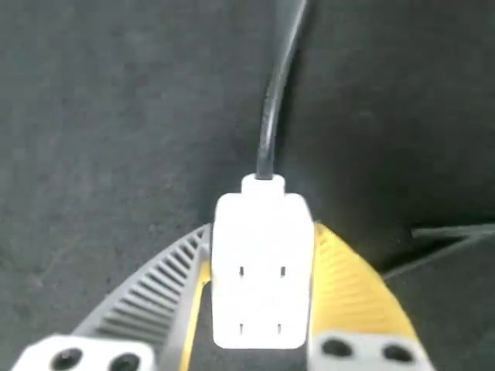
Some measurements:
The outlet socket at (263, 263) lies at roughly 9 cm from the camera.
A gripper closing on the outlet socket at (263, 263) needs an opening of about 3 cm.
